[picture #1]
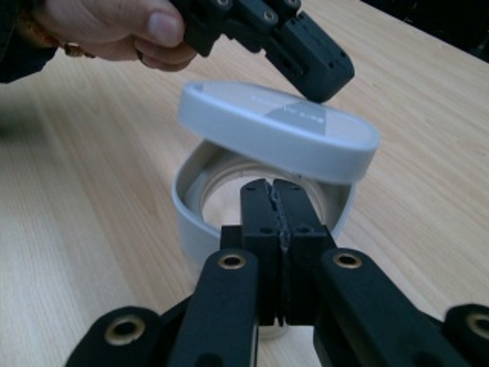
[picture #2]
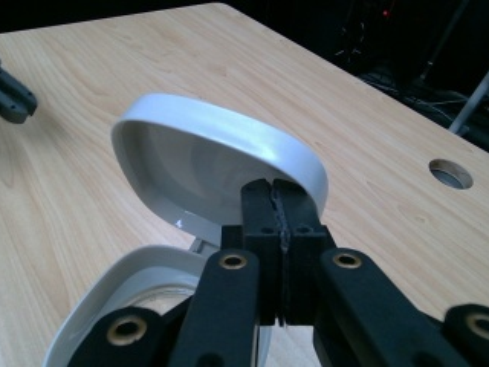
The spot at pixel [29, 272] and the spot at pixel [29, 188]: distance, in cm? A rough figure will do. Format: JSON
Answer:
{"answer_cm": 9}
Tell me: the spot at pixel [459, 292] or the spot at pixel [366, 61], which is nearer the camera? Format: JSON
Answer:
{"answer": "spot at pixel [459, 292]"}
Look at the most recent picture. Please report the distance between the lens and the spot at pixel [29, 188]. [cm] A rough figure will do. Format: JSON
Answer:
{"answer_cm": 29}
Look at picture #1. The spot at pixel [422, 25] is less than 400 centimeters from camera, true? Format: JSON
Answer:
{"answer": true}
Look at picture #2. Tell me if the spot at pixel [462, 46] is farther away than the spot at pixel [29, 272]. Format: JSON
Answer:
{"answer": true}
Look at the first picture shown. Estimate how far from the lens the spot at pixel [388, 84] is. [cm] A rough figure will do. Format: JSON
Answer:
{"answer_cm": 40}
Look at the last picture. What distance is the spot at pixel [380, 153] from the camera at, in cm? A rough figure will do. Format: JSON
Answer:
{"answer_cm": 39}
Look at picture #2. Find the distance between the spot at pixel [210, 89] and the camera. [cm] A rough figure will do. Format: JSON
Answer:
{"answer_cm": 45}
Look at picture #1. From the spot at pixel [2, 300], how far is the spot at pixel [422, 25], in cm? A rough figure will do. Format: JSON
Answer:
{"answer_cm": 223}
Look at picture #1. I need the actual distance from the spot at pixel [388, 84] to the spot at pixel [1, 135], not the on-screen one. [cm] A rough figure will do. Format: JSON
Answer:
{"answer_cm": 41}
